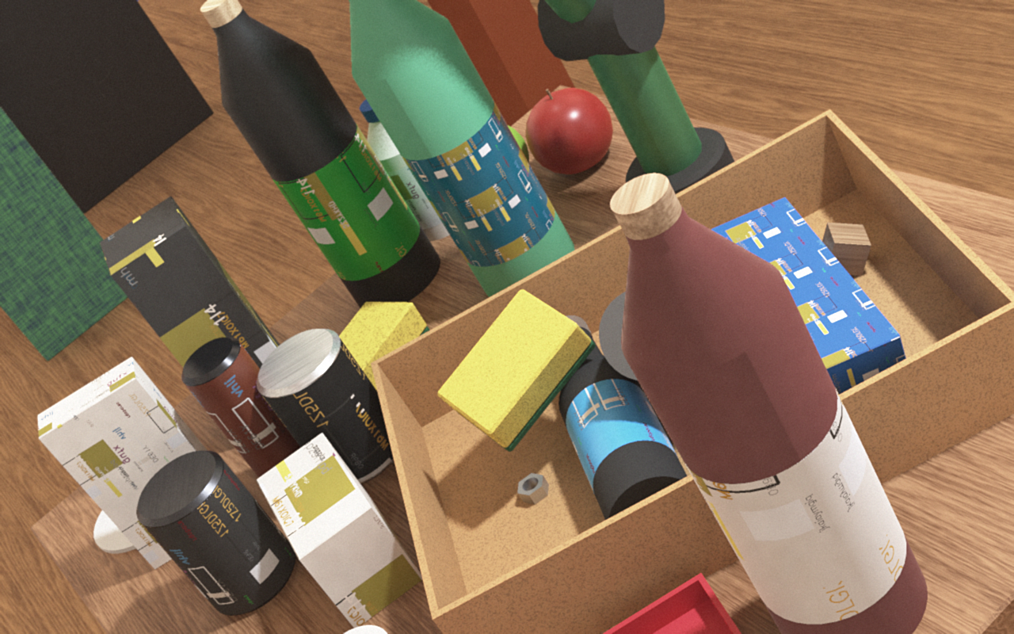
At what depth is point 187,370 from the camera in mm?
1176

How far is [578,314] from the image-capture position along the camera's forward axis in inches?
46.70

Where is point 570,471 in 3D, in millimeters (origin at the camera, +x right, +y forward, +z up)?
(45, 1083, -110)

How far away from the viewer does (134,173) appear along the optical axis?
4.201m

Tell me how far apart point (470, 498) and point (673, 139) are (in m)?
0.346

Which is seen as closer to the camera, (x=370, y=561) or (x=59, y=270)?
(x=370, y=561)

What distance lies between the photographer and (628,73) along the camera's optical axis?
1.204 meters

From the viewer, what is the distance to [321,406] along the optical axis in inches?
45.07

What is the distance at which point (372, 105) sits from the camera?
1.201m

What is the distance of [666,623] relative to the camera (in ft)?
3.052

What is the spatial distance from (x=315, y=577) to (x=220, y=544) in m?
0.098

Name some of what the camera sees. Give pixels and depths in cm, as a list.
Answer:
- sponge (516,369): 105.1 cm
- can (238,402): 117.2 cm

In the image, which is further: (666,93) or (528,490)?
(666,93)

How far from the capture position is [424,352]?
117.5cm

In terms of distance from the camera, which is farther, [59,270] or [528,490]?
[59,270]

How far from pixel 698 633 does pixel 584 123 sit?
1.884 ft

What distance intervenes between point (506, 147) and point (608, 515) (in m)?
0.384

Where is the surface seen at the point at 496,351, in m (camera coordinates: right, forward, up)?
(-0.008, 1.068, -0.024)
